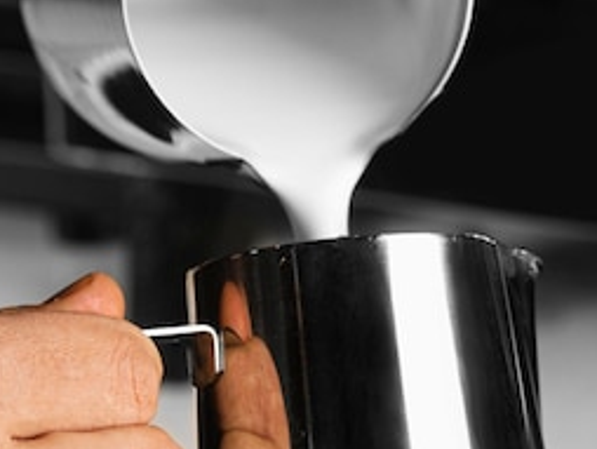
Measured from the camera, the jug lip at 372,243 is 71.0 centimeters away.
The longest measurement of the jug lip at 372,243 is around 6.5 centimeters.
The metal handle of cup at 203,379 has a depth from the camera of 72.7 centimeters.
